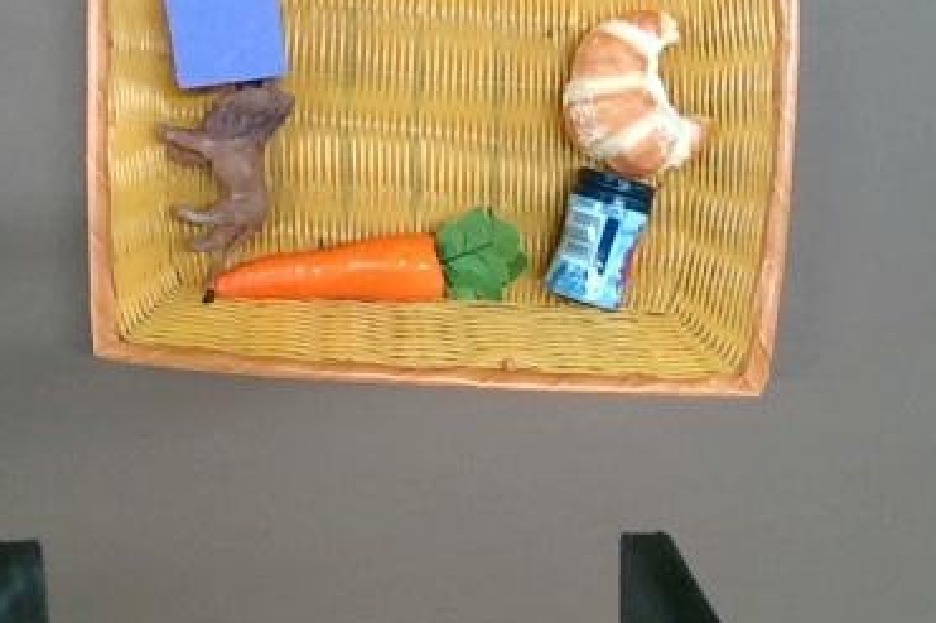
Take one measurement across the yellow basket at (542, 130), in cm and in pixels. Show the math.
True size ~ 39.2 cm
Opposite edges: (90, 103), (790, 146)
Size in pixels = sqrt((790 - 90)**2 + (146 - 103)**2) = 701 px
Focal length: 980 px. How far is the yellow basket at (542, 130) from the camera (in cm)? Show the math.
Depth = focal length * true size / size in pixels = 980 * 39.2 / 701 = 54.8 cm
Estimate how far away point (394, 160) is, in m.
0.600
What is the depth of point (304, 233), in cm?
60.3
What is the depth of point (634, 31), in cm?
56.8
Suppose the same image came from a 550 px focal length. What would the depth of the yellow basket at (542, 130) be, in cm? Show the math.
Depth = focal length * true size / size in pixels = 550 * 39.2 / 701 = 30.8 cm
